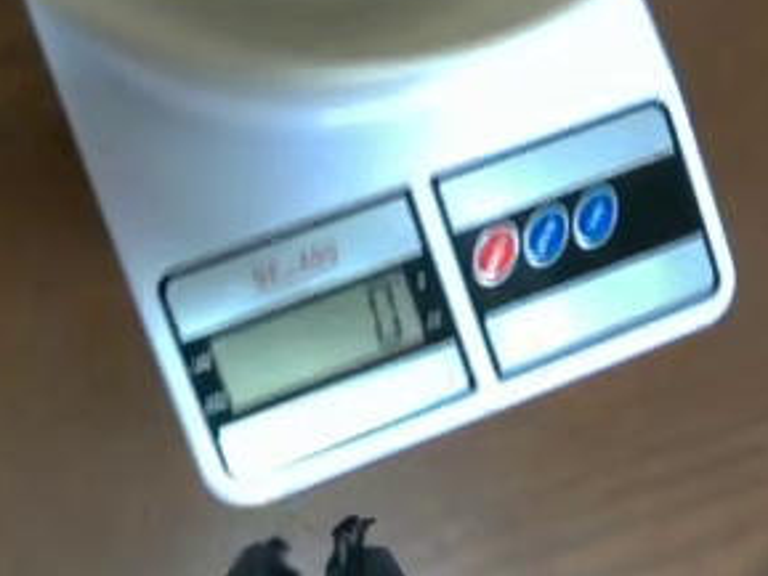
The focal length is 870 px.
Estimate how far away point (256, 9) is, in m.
0.195
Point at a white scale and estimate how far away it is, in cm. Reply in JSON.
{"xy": [423, 242], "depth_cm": 22.1}
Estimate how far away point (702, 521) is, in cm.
24.1
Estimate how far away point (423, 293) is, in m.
0.221
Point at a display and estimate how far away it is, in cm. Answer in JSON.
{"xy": [346, 330], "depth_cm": 21.8}
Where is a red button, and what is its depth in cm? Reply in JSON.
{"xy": [500, 240], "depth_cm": 22.3}
